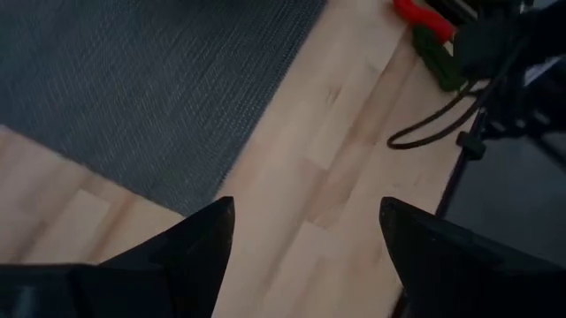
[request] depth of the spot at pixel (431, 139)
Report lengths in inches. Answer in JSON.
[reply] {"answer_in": 18.8}
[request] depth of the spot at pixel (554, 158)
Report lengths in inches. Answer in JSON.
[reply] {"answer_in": 68.7}
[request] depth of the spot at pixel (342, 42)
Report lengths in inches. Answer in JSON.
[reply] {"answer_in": 17.7}
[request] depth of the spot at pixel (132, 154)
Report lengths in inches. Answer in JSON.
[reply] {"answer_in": 14.2}
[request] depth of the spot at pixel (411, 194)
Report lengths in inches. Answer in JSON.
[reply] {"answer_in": 18.3}
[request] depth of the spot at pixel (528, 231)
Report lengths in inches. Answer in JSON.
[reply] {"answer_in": 65.0}
